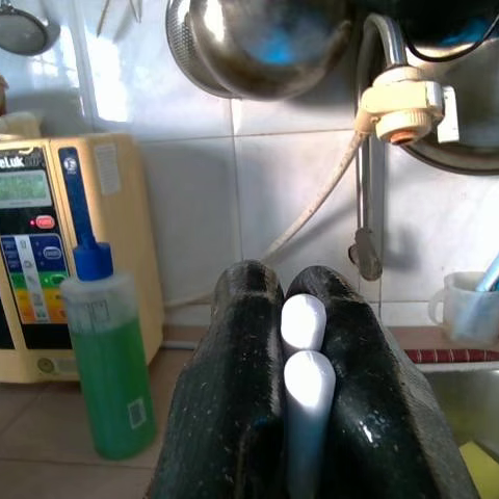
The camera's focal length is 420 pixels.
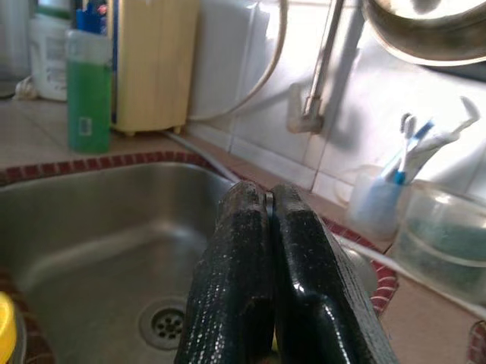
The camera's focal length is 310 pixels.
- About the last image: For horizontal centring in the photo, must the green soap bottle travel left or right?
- right
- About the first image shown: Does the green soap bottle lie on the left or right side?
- left
